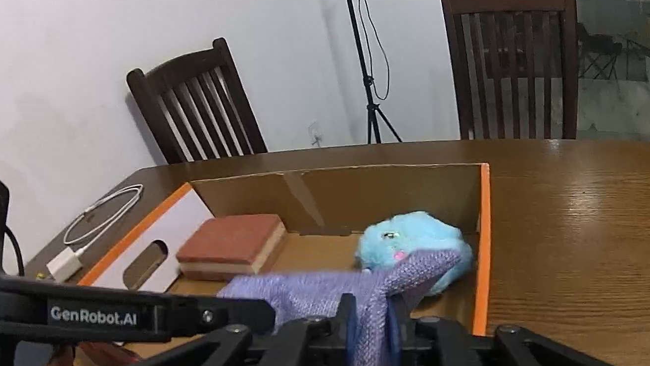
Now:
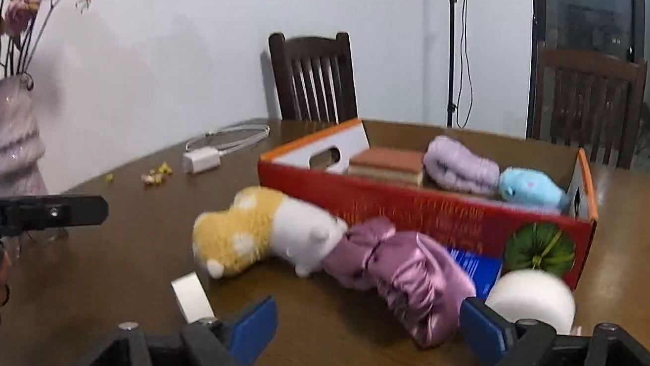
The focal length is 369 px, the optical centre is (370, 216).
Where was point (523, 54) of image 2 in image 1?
[434, 4]
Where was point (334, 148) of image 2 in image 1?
[158, 241]
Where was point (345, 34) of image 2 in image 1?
[221, 40]
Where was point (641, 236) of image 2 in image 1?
[601, 284]
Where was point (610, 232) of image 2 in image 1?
[549, 294]
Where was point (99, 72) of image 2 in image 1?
out of view
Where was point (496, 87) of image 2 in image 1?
[413, 46]
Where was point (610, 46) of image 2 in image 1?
out of view
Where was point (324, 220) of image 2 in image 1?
out of view
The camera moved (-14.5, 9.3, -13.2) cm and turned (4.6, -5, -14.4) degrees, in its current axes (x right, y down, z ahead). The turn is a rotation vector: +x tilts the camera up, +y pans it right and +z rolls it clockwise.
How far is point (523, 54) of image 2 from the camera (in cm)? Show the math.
Same point in image 1: (434, 4)
Lens distortion: too large to triangulate
Depth ≈ 166.9 cm
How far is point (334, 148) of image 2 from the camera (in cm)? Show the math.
Same point in image 1: (158, 241)
Lens distortion: too large to triangulate
Depth ≈ 50.0 cm
